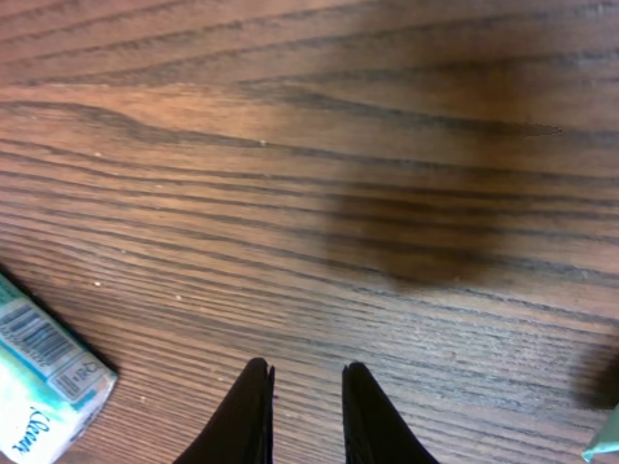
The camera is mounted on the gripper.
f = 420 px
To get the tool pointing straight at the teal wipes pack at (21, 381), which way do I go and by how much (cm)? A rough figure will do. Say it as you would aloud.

eleven centimetres to the left, four centimetres down

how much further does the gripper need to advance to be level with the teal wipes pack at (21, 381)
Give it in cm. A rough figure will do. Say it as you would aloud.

four centimetres

